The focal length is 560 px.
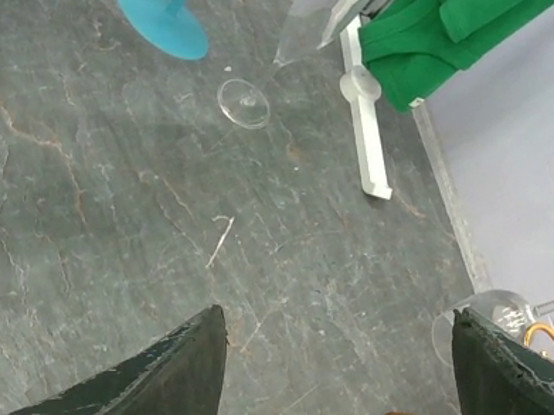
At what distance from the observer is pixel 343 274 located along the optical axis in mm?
639

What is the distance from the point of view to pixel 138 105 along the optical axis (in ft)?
1.945

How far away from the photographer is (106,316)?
18.73 inches

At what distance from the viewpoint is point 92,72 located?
0.583 metres

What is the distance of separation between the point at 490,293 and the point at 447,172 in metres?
0.357

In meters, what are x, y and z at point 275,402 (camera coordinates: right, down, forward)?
(-0.001, 0.187, 0.519)

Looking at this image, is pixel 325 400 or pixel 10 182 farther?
pixel 325 400

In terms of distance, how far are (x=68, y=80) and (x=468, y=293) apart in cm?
55.4

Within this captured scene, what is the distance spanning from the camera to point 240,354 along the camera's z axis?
523 millimetres

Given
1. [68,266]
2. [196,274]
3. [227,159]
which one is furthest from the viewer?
[227,159]

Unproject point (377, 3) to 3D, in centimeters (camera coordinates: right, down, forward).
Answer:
(17.3, -34.5, 95.6)

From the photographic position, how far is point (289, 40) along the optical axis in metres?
0.579

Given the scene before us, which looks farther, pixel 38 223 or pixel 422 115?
pixel 422 115

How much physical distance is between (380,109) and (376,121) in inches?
2.38

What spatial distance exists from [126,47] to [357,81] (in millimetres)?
310

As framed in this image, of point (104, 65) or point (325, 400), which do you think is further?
point (104, 65)

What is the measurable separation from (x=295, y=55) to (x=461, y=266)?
1.255 ft

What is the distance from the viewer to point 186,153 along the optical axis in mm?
597

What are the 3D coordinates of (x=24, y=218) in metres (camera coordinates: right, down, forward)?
(-0.205, 0.011, 0.480)

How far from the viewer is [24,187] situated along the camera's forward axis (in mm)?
492

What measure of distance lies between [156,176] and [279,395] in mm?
246

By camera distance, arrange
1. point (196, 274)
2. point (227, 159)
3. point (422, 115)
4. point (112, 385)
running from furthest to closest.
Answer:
point (422, 115) > point (227, 159) > point (196, 274) > point (112, 385)

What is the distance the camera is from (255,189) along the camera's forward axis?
24.69 inches
